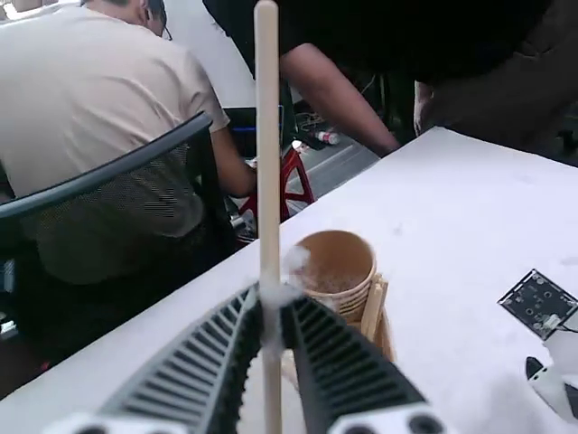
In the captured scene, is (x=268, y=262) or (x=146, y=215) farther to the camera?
(x=146, y=215)

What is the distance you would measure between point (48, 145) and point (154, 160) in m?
0.205

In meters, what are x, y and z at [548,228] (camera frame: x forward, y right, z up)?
(0.561, 0.354, -0.015)

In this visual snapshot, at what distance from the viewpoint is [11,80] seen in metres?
0.669

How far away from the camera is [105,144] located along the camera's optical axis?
71.4 centimetres

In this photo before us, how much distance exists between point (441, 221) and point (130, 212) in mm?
513

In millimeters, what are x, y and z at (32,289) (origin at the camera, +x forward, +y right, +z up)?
(703, -442, -125)

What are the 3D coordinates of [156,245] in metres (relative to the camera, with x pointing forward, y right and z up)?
(0.803, -0.262, -0.056)

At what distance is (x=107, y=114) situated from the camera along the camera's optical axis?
704 mm

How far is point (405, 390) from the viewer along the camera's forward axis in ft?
0.279

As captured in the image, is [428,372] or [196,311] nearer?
[428,372]

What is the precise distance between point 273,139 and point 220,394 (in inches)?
2.70

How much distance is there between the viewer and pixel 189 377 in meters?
0.089

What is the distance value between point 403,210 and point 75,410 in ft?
1.708

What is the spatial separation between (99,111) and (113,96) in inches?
1.41

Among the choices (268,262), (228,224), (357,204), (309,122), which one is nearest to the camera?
(268,262)

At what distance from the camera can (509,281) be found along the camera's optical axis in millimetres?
506

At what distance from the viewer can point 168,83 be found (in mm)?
756

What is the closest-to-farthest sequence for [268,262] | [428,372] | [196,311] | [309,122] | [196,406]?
[196,406]
[268,262]
[428,372]
[196,311]
[309,122]

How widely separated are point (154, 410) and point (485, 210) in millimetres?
621

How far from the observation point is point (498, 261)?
532 mm

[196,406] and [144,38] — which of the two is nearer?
[196,406]

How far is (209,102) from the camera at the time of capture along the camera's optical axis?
2.656 feet
